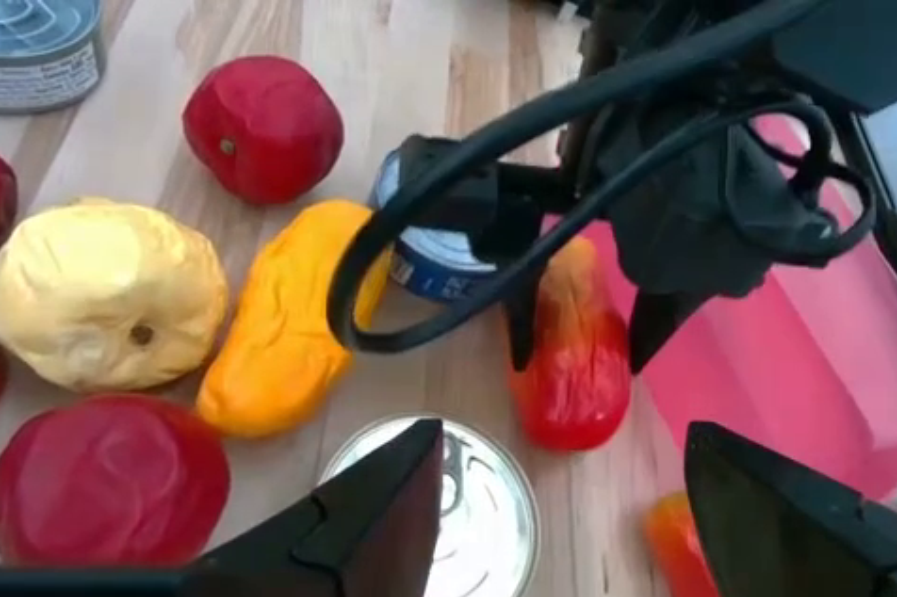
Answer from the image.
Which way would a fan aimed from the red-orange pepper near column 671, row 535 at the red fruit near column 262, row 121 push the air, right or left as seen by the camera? left
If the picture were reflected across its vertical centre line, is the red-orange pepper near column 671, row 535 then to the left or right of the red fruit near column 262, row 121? left
